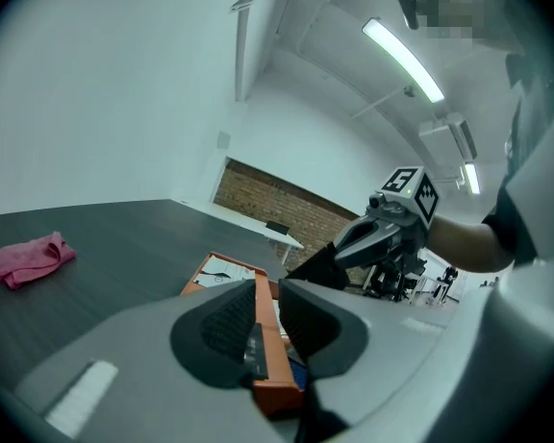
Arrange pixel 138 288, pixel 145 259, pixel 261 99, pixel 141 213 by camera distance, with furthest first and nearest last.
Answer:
1. pixel 261 99
2. pixel 141 213
3. pixel 145 259
4. pixel 138 288

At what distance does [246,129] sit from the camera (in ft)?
5.300

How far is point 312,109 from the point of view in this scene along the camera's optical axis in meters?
1.788

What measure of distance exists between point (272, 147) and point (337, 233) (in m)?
1.702

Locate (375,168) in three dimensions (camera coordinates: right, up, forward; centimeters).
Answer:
(176.1, 90.8, 224.3)

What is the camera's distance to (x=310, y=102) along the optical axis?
1765 millimetres

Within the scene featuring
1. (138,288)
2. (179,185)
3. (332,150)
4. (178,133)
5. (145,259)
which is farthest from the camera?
(332,150)

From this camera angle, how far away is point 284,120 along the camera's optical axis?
171.7 cm

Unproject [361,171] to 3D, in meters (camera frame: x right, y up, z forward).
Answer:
(1.398, 0.804, 2.162)

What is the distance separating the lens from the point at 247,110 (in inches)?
61.80

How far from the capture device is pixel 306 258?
7.643ft

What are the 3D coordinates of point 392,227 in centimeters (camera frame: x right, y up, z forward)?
(16.4, -1.0, 17.9)

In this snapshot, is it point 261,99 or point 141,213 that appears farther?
point 261,99

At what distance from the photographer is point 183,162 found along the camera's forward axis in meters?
0.911

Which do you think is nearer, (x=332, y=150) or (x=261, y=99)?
(x=261, y=99)

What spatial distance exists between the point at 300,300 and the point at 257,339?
109 mm

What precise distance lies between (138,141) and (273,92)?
1979 mm

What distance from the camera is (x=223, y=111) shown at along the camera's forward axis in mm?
1209

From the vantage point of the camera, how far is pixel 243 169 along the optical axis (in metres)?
1.845

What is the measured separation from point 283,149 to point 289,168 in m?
0.272

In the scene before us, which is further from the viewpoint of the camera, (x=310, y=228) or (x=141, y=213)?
(x=310, y=228)

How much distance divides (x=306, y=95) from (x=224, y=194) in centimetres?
191.9

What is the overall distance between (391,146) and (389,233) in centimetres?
333.8
